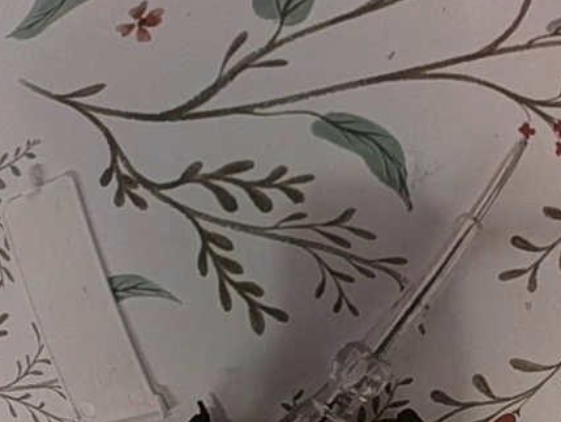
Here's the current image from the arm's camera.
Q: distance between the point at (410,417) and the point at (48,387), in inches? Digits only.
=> 3.5
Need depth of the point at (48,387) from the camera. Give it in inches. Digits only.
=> 3.9
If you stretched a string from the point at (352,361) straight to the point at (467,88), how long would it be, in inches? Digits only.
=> 2.6
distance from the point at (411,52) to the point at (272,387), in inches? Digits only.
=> 3.2
